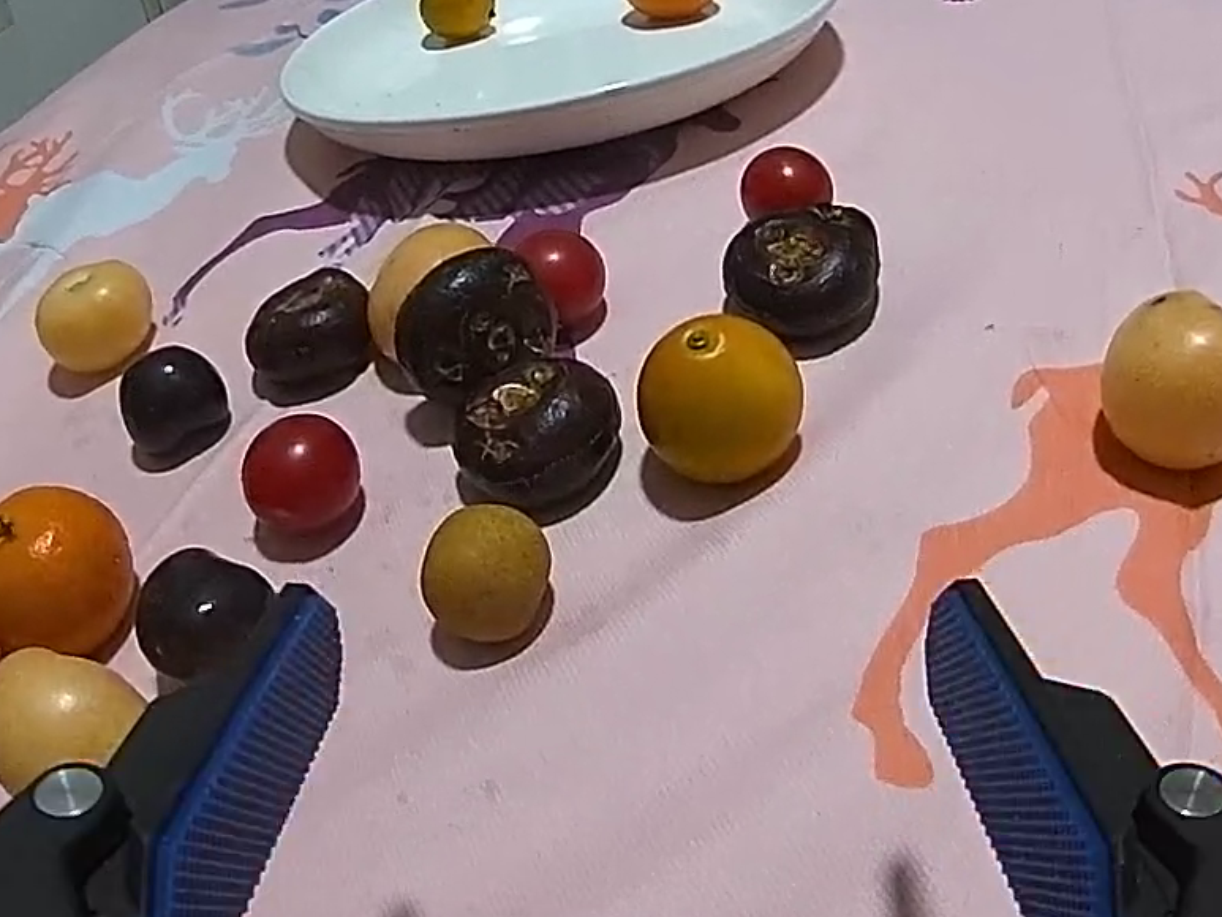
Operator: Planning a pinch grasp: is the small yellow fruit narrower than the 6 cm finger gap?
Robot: Yes
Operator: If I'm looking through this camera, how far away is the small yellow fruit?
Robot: Its depth is about 19 cm.
